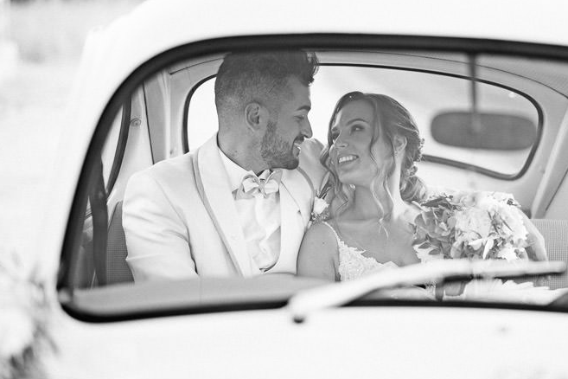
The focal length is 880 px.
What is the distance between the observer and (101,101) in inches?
76.9

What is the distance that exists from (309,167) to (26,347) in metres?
1.06

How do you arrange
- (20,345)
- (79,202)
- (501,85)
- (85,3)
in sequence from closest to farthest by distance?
1. (20,345)
2. (79,202)
3. (501,85)
4. (85,3)

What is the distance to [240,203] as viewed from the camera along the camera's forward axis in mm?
2442

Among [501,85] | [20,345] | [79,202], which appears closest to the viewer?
[20,345]

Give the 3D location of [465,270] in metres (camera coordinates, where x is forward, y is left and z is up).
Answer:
(1.76, -0.36, -0.16)

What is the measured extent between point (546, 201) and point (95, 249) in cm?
149

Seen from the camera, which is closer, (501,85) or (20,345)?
(20,345)

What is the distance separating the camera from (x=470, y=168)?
2.48 metres

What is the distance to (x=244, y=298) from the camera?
6.08 feet

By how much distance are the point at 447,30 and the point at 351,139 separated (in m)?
0.60

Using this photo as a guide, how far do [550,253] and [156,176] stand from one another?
1.13m

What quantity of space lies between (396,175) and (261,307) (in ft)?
2.58

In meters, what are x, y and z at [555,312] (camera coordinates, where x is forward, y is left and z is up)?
(1.81, -0.56, -0.26)

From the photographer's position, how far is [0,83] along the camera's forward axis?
19253 millimetres

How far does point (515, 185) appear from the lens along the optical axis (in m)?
2.81

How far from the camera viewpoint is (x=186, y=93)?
246 centimetres

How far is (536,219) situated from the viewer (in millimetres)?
2671

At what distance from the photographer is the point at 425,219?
2457 millimetres

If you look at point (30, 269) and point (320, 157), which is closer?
point (30, 269)

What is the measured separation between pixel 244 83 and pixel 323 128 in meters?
0.34

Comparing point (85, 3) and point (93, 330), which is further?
point (85, 3)

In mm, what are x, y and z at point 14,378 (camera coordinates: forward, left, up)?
(1609, 467, -327)
